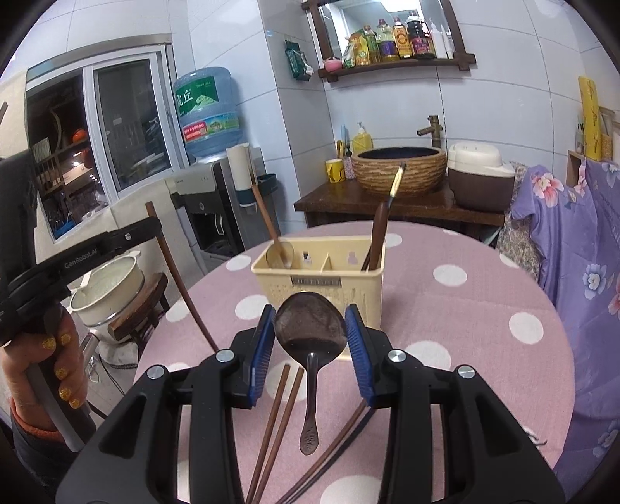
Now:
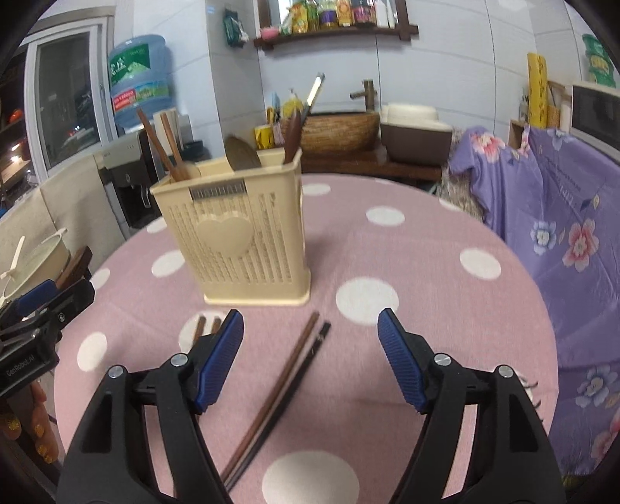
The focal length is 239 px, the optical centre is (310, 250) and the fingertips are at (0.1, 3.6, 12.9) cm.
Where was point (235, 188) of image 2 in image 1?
[331, 282]
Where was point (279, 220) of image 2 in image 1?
[366, 307]
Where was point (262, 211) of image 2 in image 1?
[352, 299]
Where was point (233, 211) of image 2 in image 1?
[327, 296]
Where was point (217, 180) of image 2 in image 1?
[316, 274]
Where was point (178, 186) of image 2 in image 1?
[280, 272]
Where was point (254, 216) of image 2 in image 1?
[345, 302]
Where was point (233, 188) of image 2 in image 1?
[330, 281]
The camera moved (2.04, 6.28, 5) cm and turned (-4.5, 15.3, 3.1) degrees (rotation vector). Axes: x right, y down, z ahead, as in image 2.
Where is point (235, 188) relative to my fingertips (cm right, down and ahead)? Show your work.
Match in image 1: (331, 282)
Lens distortion: small
With the camera's turn undone = (331, 282) rotated by (4.5, -15.3, -3.1) degrees = (268, 264)
Shift in y = 264 - 188 = 76 px
Pixels from centre = 264 - 250 = 14 px
Depth = (focal length * move down - pixels from centre * move ahead) / shift = (239 * 6.28 - 14 * 5) / 76 = (1500.92 - 70) / 76 = 1430.92 / 76 = 18.8 cm
Right of the camera ~ -6.3 cm
Down from the camera ~ -5.2 cm
Offset = (right, down, depth) - fingertips = (-6.3, -5.2, 18.8) - (0.1, 3.6, 12.9) = (-6.4, -8.8, 5.9) cm
Would the fingertips close on that exact spot? no
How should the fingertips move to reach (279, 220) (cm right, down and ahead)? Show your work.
Match in image 1: (366, 307)
Lens distortion: small
With the camera's turn undone = (366, 307) rotated by (4.5, -15.3, -3.1) degrees = (303, 285)
Shift in y = 285 - 220 = 65 px
Pixels from centre = 285 - 250 = 35 px
Depth = (focal length * move down - pixels from centre * move ahead) / shift = (239 * 6.28 - 35 * 5) / 65 = (1500.92 - 175) / 65 = 1325.92 / 65 = 20.4 cm
Right of the camera = (x - centre x) * depth / focal length = (279 - 310) * 20.4 / 239 = -2.6 cm
Down from the camera = (y - centre y) * depth / focal length = (220 - 250) * 20.4 / 239 = -2.6 cm
Offset = (right, down, depth) - fingertips = (-2.6, -2.6, 20.4) - (0.1, 3.6, 12.9) = (-2.7, -6.2, 7.5) cm
Would the fingertips close on that exact spot? no
